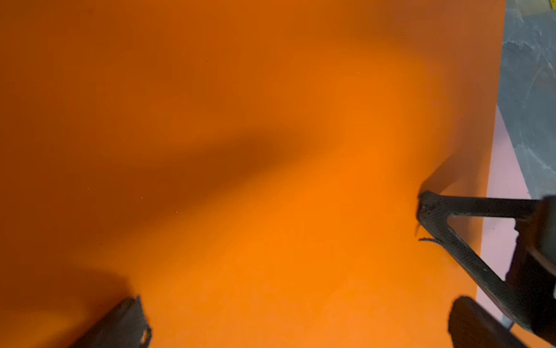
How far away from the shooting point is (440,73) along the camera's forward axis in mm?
181

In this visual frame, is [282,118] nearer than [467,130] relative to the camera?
Yes

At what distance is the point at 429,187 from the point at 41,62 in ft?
0.601

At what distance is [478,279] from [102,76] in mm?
196

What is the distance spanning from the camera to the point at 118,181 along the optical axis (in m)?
0.099

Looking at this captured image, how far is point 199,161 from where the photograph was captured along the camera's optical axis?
0.363 feet

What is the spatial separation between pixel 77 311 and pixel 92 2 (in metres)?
0.081

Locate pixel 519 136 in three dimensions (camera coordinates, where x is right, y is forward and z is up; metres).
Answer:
(0.197, 0.246, 0.029)

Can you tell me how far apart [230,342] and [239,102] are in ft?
0.266

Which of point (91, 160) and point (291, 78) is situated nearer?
point (91, 160)

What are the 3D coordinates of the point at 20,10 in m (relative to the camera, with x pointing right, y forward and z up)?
(-0.065, 0.082, 0.040)

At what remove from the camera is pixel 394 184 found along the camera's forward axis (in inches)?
6.53

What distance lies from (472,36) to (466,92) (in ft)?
0.124

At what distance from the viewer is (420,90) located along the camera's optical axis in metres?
0.172

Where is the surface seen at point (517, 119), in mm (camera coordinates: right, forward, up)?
(195, 243, 41)

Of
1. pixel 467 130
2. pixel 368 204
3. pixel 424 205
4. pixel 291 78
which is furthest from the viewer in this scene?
pixel 467 130

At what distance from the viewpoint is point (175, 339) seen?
11.4cm

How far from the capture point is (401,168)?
168 mm

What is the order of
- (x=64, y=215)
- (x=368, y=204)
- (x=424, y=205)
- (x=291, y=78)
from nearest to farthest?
(x=64, y=215) → (x=291, y=78) → (x=368, y=204) → (x=424, y=205)

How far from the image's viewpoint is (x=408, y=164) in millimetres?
171

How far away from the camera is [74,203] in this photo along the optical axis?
9.4 centimetres

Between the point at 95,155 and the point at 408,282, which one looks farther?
the point at 408,282

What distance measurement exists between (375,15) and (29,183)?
0.148 meters
